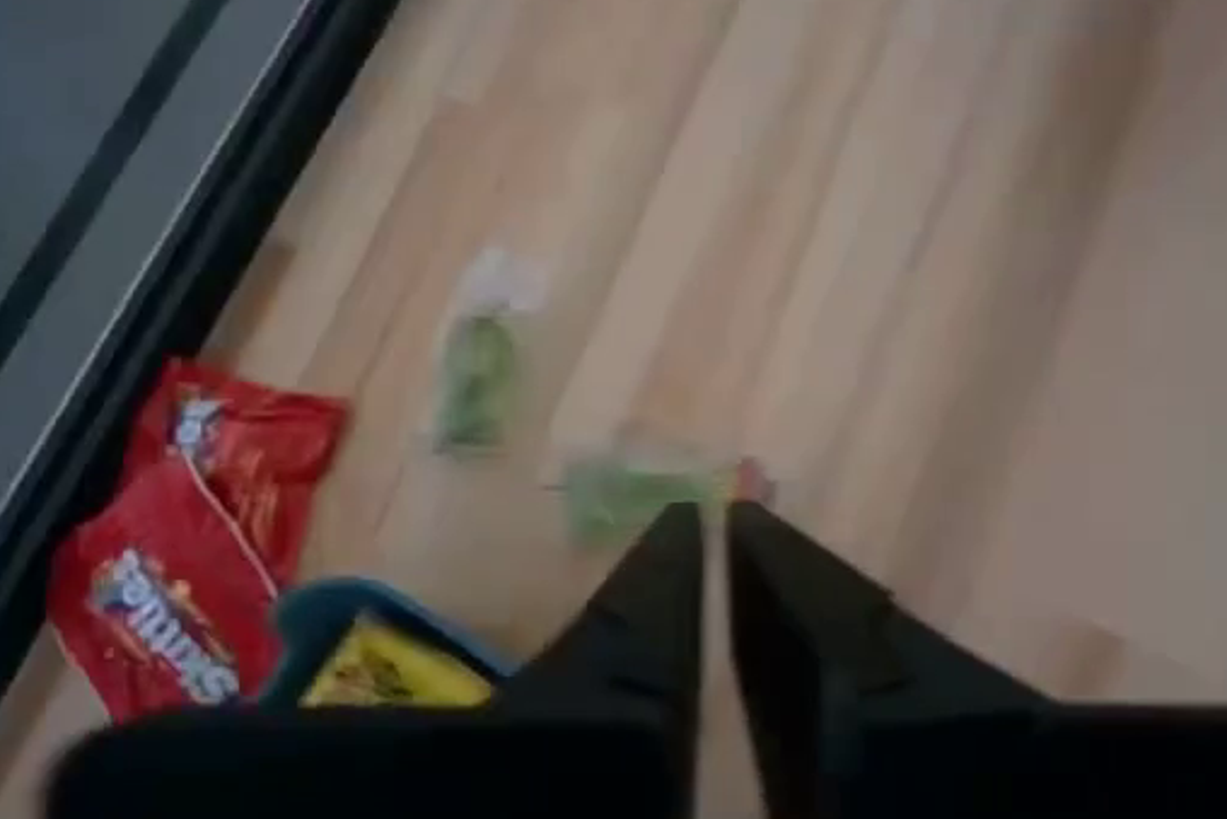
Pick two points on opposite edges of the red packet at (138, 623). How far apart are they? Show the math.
True size ≈ 6.9 cm
Edge pixels: (78, 666), (246, 548)
Size in the image = √((246 − 78)² + (666 − 548)²) = 205 px
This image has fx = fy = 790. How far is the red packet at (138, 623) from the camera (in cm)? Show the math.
Depth = focal length × true size / size in the image = 790 × 6.9 / 205 = 26.6 cm
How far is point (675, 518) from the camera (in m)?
0.10
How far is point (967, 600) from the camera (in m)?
0.23
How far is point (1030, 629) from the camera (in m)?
0.23
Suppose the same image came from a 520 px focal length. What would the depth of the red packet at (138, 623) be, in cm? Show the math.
Depth = focal length × true size / size in the image = 520 × 6.9 / 205 = 17.5 cm
